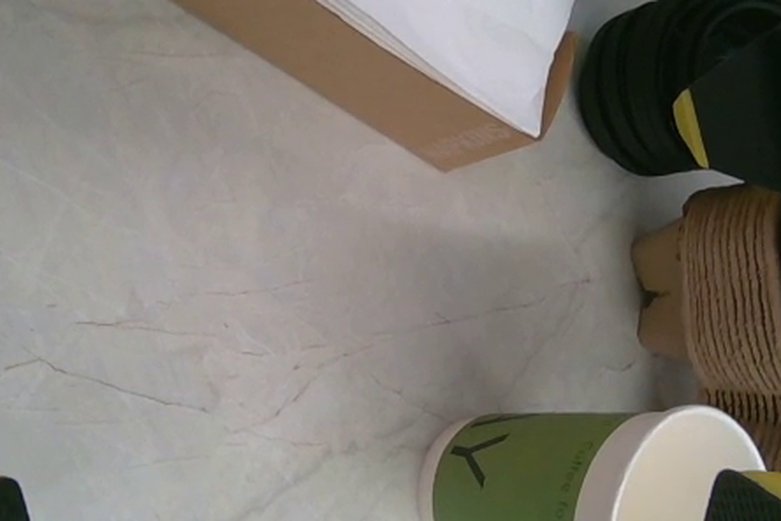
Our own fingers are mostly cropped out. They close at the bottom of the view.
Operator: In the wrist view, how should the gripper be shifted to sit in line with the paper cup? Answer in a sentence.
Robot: The move is 64 mm to the right and 89 mm down.
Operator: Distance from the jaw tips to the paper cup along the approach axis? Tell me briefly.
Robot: Roughly 83 mm.
